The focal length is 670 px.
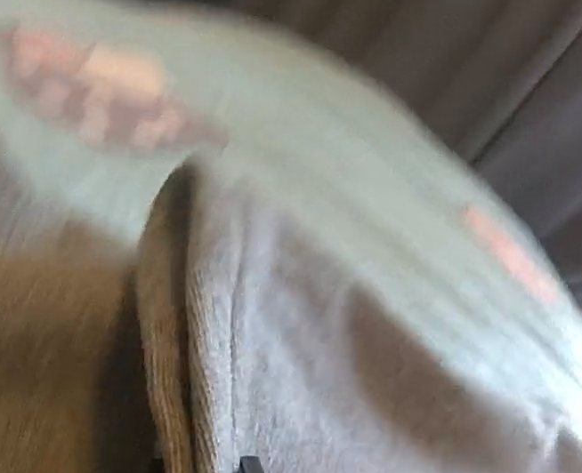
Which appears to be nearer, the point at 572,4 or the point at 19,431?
the point at 19,431

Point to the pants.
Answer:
(189, 398)

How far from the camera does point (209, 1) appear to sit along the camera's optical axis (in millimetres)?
1692

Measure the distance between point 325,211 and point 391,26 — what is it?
45.00 inches

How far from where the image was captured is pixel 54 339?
15.4 centimetres

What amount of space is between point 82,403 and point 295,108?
0.401m

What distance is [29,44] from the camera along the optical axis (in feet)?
1.184

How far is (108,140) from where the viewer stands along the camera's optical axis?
12.95 inches

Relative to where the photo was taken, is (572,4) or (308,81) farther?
(572,4)

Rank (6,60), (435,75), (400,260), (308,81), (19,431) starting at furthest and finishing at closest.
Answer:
1. (435,75)
2. (308,81)
3. (400,260)
4. (6,60)
5. (19,431)

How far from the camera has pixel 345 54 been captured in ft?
4.953

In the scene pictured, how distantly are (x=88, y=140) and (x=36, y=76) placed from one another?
0.057 metres

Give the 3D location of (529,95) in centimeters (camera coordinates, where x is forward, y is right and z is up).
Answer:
(125.5, 47.2, 28.5)

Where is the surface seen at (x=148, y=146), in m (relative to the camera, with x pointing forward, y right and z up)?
(0.348, -0.074, 0.048)

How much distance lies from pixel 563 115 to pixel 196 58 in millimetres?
949

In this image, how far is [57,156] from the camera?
294 millimetres

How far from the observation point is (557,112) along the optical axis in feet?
4.018

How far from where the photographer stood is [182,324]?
0.151 meters
